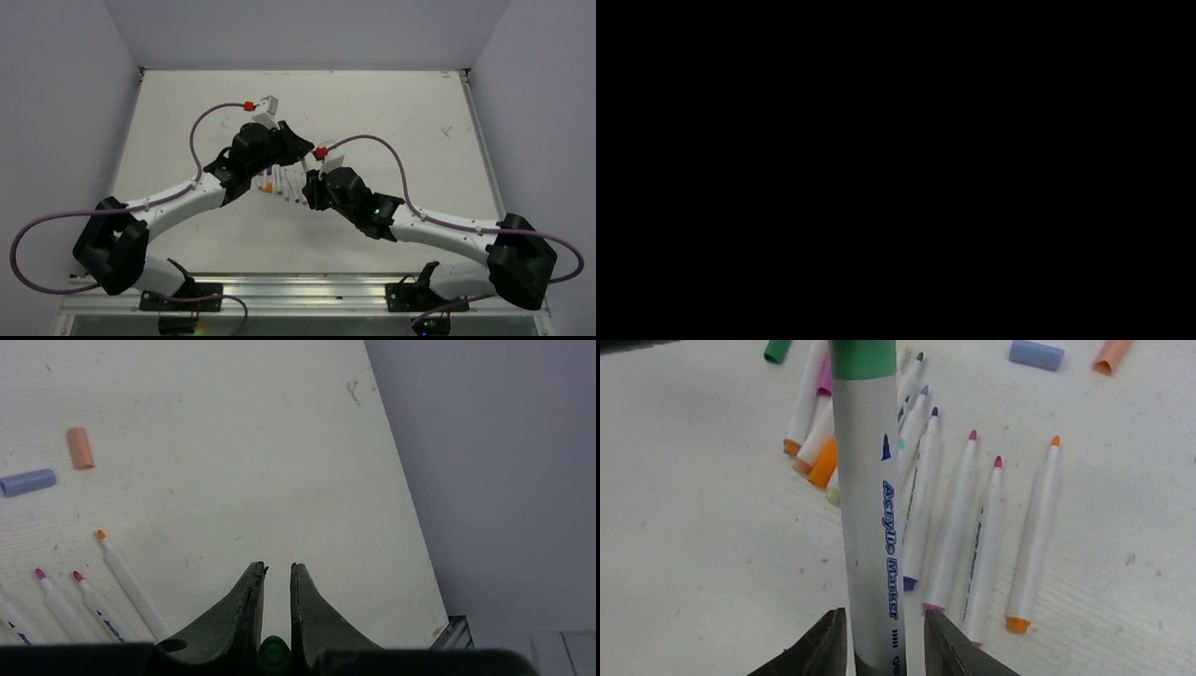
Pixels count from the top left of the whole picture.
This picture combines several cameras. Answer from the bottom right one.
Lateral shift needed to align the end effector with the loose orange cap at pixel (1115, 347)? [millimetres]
Right by 131 mm.
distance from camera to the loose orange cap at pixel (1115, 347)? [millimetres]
Around 265 mm.
